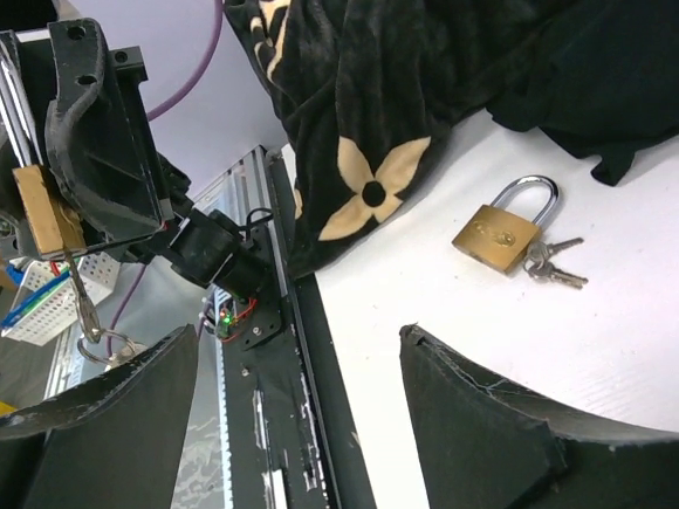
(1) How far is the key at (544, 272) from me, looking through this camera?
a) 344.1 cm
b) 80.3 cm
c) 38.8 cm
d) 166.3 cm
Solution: c
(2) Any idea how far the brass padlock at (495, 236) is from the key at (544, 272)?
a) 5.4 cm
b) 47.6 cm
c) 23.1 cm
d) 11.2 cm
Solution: a
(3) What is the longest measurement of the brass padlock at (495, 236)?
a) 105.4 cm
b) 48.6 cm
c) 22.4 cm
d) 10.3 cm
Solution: d
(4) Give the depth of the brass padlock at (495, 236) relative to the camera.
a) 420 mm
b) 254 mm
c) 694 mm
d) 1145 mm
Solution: a
